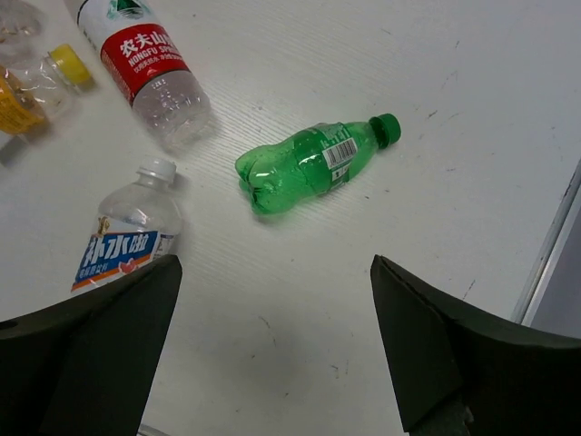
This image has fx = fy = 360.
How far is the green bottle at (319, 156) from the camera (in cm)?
31.5
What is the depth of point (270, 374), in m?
0.354
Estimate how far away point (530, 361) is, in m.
0.053
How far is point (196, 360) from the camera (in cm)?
35.1
